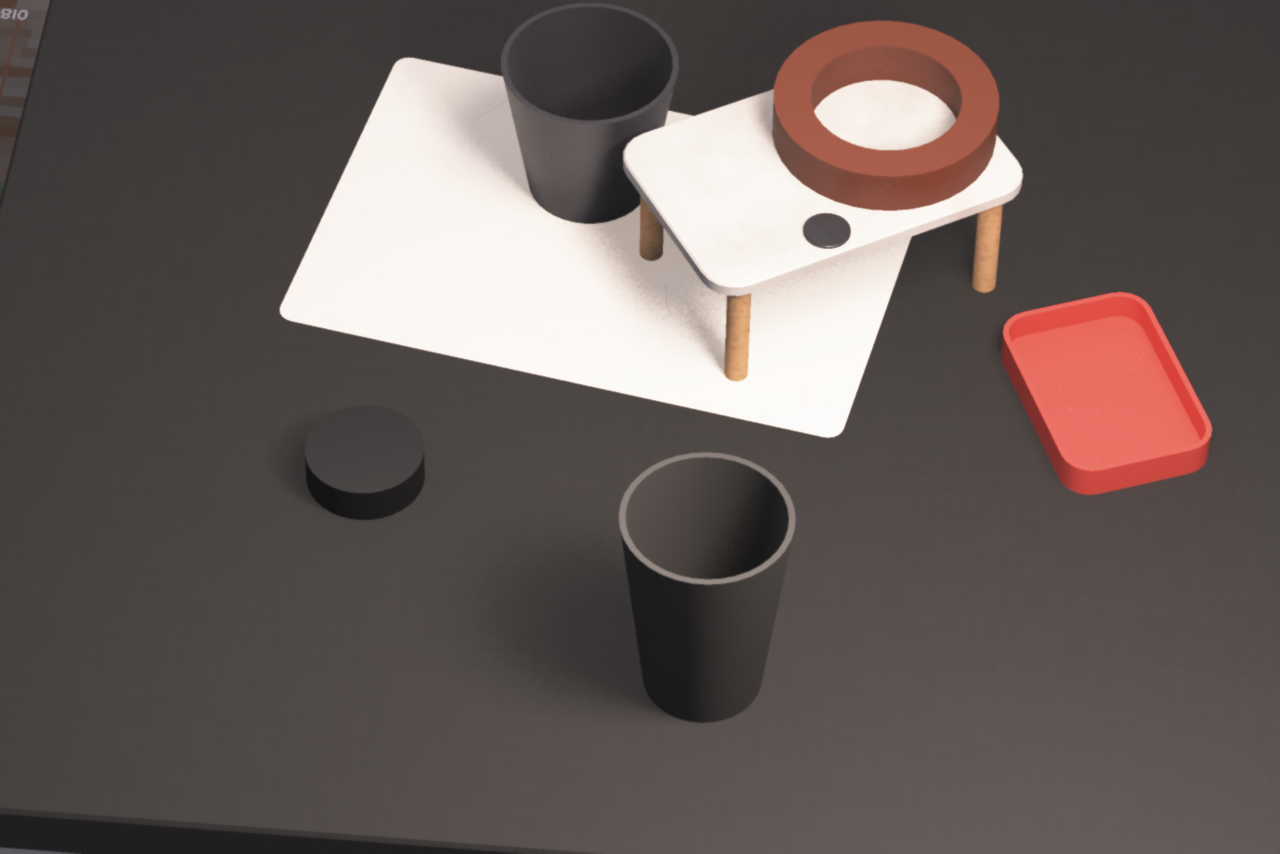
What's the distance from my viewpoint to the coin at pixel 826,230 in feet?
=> As far as I can tell, the coin at pixel 826,230 is 8.0 feet from the camera.
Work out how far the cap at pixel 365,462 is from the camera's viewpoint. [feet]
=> The cap at pixel 365,462 is at a depth of 7.9 feet.
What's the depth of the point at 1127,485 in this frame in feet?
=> Seen from the camera, the point at 1127,485 lies at a depth of 8.0 feet.
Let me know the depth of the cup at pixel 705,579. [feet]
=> The estimated depth of the cup at pixel 705,579 from the camera is 7.4 feet.
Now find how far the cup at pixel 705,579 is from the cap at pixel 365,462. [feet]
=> The vector from the cap at pixel 365,462 to the cup at pixel 705,579 has a length of 0.8 feet.
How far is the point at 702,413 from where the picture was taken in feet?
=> The estimated depth of the point at 702,413 from the camera is 8.1 feet.
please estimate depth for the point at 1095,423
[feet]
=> Seen from the camera, the point at 1095,423 lies at a depth of 8.1 feet.
